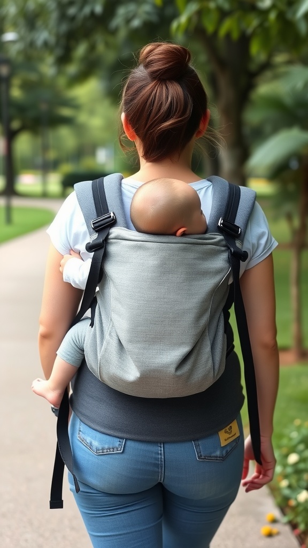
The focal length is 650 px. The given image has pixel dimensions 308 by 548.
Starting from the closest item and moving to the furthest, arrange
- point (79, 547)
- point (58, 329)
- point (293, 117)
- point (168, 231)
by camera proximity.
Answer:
point (168, 231), point (58, 329), point (79, 547), point (293, 117)

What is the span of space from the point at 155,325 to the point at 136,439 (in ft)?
1.00

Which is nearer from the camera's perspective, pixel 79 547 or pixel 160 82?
pixel 160 82

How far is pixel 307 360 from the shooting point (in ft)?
23.0

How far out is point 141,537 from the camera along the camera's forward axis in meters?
1.64

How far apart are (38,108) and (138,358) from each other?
34902 mm

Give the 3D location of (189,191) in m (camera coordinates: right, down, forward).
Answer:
(0.08, -0.19, 1.46)

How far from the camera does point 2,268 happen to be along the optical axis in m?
10.9

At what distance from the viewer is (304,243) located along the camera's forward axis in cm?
734

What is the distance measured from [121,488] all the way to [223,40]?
14.3 m

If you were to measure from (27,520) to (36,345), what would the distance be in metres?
3.47

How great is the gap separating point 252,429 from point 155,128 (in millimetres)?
881

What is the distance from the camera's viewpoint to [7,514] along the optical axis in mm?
3328

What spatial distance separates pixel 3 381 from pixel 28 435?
1.20 metres

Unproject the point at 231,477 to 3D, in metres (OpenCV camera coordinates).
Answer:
(0.20, 0.52, 1.67)

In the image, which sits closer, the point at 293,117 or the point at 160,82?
the point at 160,82

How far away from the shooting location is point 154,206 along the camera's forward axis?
1.42 meters

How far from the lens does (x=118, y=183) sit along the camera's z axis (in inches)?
62.1

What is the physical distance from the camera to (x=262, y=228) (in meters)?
1.66

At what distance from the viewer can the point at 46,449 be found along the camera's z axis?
13.6ft

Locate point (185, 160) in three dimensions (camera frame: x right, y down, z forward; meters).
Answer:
(0.08, -0.28, 1.62)

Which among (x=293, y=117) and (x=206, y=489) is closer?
(x=206, y=489)

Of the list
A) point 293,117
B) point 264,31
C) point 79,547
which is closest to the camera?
point 79,547
